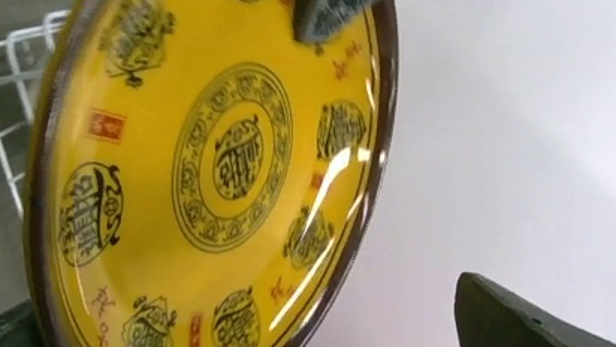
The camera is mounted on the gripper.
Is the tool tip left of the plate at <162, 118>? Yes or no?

No.

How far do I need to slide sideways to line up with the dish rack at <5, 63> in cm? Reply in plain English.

Centering the tool tip on the dish rack at <5, 63> calls for a sideways translation of 19.9 cm to the left.

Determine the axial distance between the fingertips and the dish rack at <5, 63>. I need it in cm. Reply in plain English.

The gripper's remaining advance to be level with the dish rack at <5, 63> is 26.1 cm.

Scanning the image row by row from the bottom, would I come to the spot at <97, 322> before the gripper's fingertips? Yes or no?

Yes.

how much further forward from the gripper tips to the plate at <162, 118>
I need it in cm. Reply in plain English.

Projected onto the approach axis, the distance from the fingertips to the plate at <162, 118> comes to 1.8 cm.

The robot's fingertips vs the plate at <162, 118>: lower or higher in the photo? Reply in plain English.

The robot's fingertips are lower in the photo.

